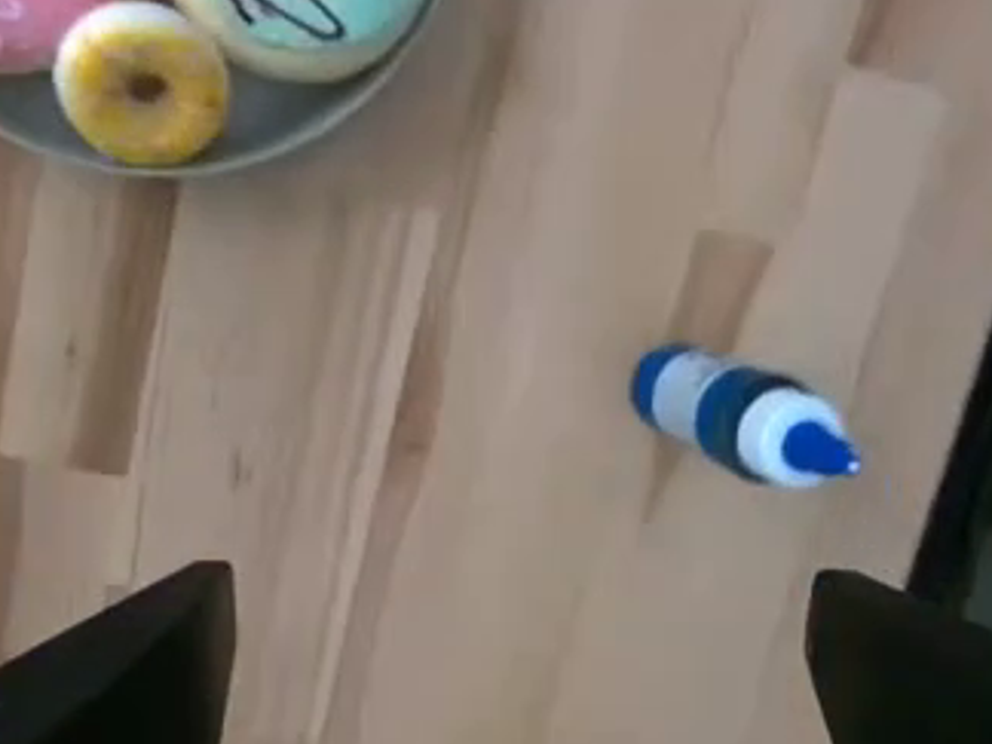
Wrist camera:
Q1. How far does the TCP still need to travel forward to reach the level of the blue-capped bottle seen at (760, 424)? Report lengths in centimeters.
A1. Around 17.8 cm forward.

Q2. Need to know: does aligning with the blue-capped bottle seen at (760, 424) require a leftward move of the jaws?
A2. No

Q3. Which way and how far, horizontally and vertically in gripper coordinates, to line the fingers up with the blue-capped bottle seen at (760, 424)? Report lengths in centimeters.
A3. Move 7.9 cm right and 3.7 cm down.

